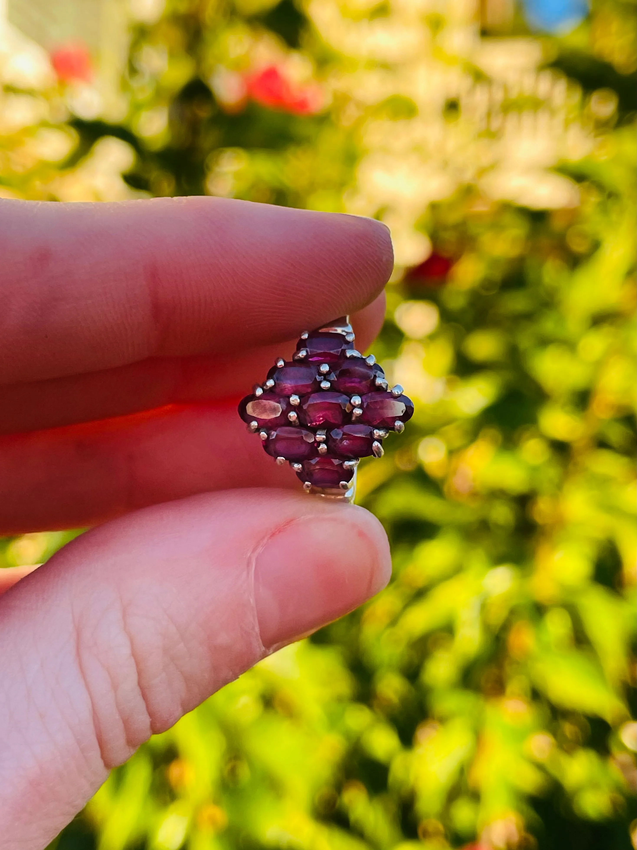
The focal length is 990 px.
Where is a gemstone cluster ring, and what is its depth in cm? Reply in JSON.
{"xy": [325, 410], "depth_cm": 9.1}
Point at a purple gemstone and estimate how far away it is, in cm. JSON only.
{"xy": [324, 472], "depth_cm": 9.3}
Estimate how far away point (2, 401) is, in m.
0.104
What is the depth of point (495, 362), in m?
0.131
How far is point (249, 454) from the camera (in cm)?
11.6
